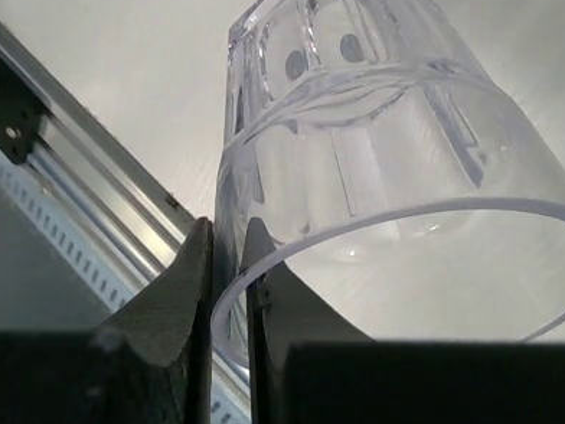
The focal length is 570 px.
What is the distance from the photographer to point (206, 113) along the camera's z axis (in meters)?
0.34

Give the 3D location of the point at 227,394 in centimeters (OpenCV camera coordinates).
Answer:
(-4.2, 13.5, 43.0)

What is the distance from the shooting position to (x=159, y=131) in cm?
36.6

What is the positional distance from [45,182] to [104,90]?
0.12 metres

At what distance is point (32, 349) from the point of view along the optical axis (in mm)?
33

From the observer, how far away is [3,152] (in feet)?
1.51

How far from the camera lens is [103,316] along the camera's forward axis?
0.48 metres

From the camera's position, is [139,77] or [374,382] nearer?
[374,382]

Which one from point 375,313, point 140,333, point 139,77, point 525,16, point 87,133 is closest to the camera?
point 140,333

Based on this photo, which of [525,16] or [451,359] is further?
[525,16]

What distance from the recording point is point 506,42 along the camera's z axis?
23.8 centimetres

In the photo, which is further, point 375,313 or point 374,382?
point 375,313

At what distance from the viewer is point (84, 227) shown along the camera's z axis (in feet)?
1.48

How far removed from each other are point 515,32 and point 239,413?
323 mm

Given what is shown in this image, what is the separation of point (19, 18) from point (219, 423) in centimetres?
34.5

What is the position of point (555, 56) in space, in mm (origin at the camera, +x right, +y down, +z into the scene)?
(111, -63, 231)

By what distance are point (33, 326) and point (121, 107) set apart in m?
0.30

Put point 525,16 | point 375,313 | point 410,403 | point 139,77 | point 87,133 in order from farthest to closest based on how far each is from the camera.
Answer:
1. point 87,133
2. point 139,77
3. point 375,313
4. point 525,16
5. point 410,403

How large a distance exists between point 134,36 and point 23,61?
0.417ft

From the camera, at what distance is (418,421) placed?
3.3 centimetres

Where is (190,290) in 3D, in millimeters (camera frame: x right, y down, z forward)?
(-16, 13, 97)

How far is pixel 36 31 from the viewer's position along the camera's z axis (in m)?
0.39

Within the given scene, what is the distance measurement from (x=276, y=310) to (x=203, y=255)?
3.1 centimetres
